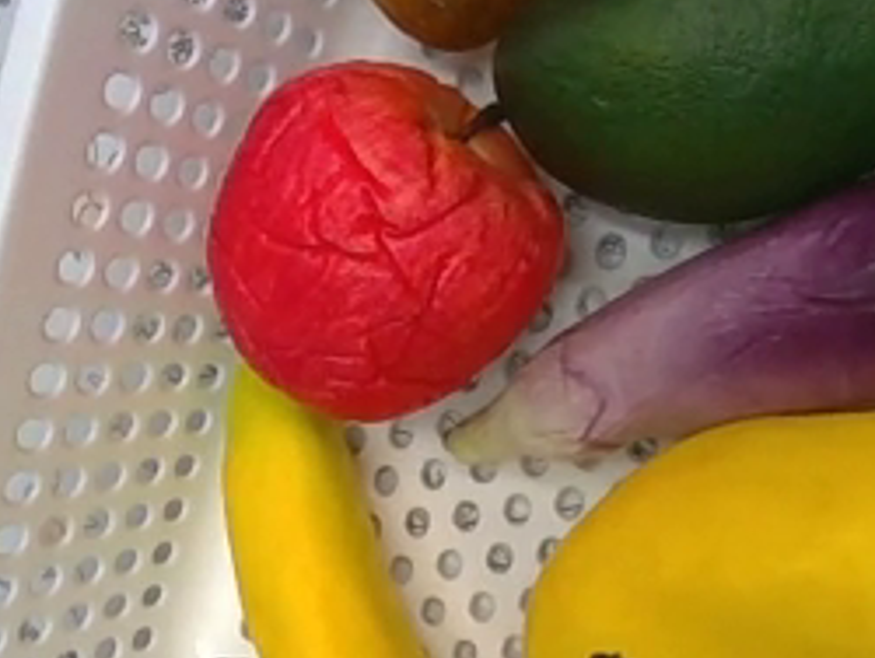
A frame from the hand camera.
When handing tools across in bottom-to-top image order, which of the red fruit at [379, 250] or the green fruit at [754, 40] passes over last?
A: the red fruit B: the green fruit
B
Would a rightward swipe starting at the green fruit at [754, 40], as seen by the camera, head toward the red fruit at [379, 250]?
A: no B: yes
A
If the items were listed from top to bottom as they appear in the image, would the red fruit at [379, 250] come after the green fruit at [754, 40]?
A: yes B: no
A
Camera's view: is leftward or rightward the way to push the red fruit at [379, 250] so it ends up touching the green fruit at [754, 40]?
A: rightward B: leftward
A
